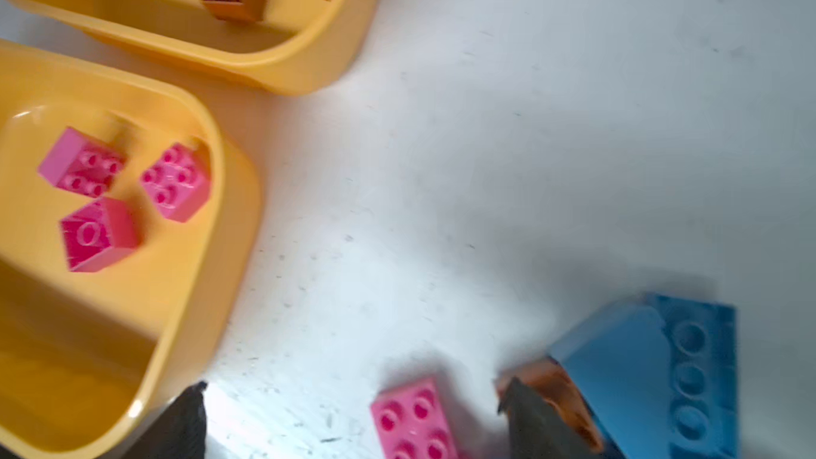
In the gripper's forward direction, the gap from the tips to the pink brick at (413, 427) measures 5.3 centimetres.
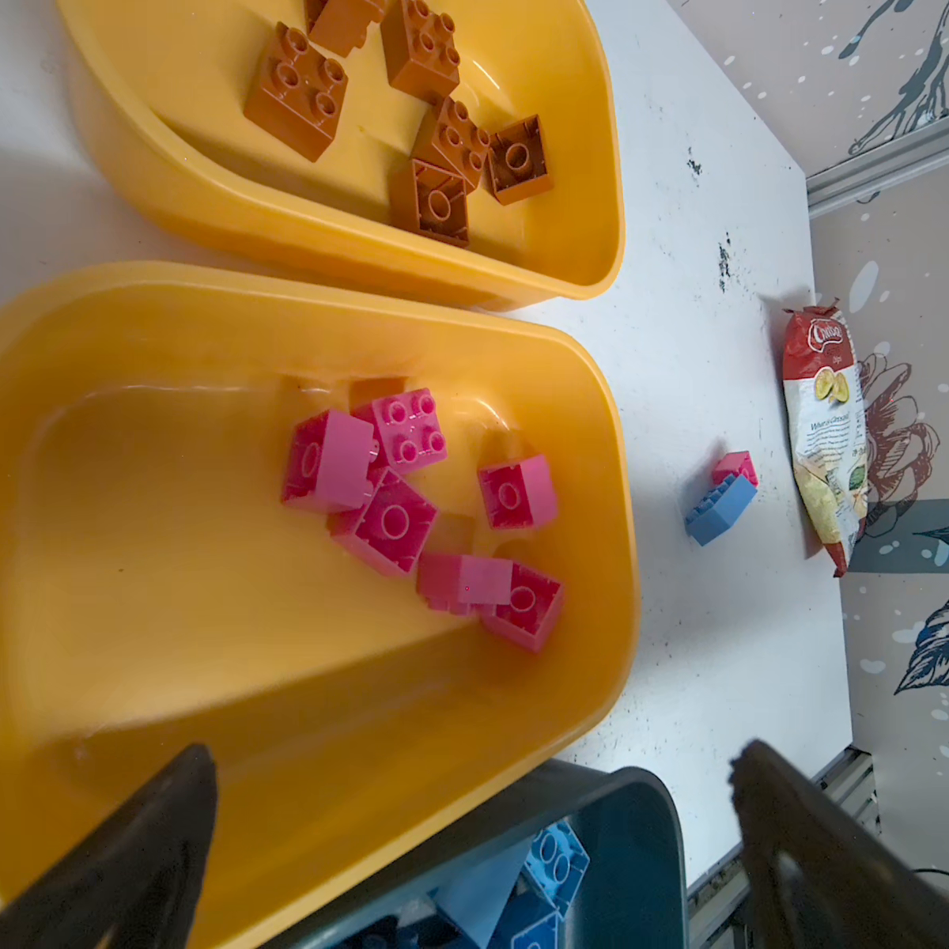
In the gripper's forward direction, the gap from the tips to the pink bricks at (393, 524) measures 12.7 centimetres.
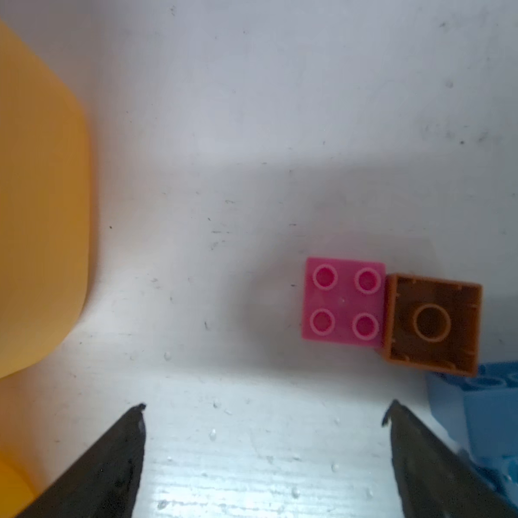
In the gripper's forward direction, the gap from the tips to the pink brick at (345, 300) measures 3.6 centimetres.
